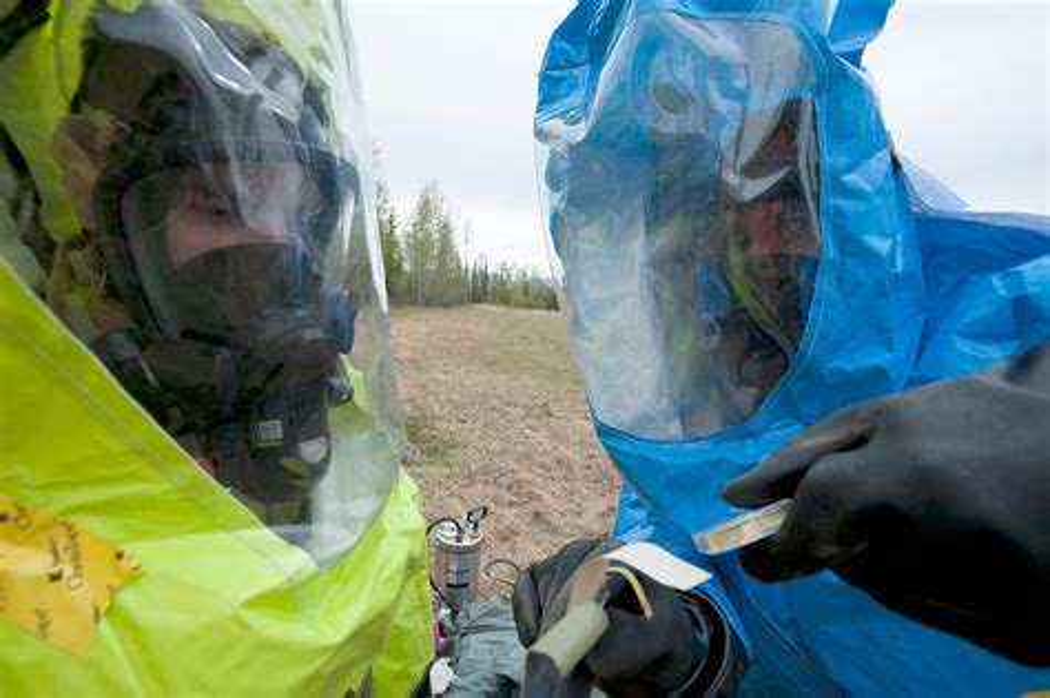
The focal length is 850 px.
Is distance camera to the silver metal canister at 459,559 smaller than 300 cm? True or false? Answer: True.
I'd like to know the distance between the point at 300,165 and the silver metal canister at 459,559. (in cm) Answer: About 108.5 cm.
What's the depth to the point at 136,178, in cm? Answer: About 104.8 cm.
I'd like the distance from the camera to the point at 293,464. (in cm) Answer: About 107.2 cm.
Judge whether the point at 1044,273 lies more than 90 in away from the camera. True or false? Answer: False.
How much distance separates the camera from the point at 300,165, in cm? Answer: About 108.7 cm.
